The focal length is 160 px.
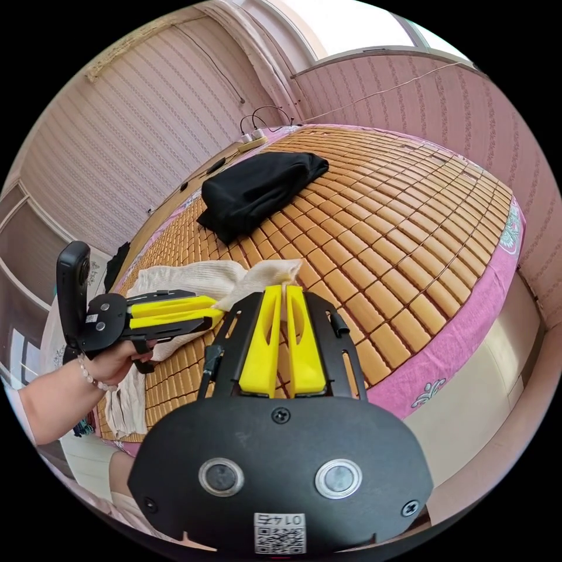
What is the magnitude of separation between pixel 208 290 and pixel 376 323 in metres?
0.233

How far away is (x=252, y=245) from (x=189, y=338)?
6.84 inches

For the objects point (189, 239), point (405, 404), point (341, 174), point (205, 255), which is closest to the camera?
point (405, 404)

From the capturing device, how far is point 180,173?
1154mm

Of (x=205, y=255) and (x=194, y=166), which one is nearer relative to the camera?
(x=205, y=255)

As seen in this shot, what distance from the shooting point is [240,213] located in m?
0.240

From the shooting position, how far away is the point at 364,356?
0.124 meters

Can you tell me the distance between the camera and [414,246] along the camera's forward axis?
0.473 ft

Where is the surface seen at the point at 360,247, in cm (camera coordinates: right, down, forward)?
(9.0, -4.4, 17.3)

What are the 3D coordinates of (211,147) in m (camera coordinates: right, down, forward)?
(-0.656, -1.285, 1.116)

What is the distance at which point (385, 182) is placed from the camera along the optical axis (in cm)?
20.2

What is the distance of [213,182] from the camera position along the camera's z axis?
1.150ft

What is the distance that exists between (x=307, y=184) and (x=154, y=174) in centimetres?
169.1

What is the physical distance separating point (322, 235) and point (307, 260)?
0.042 m

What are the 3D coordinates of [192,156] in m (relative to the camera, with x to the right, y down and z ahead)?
(-0.830, -1.203, 1.104)

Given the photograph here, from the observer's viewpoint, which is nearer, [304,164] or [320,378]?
[320,378]

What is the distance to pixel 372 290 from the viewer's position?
147 mm

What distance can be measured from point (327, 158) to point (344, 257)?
302mm

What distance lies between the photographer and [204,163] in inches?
46.75

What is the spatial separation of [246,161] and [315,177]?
0.241m

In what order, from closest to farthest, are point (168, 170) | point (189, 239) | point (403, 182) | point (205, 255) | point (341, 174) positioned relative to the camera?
point (403, 182) → point (341, 174) → point (205, 255) → point (189, 239) → point (168, 170)

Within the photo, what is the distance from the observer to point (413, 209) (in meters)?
0.162

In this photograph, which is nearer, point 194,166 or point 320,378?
point 320,378
